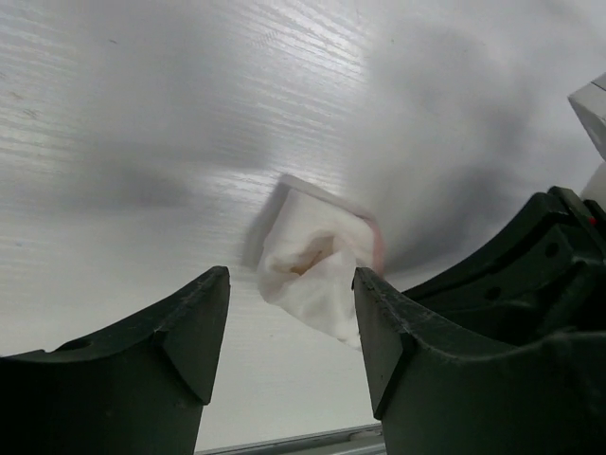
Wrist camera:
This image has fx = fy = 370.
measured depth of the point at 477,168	23.6 centimeters
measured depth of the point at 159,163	15.9 centimeters
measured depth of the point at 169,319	9.0 centimeters
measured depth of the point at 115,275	17.7 centimeters
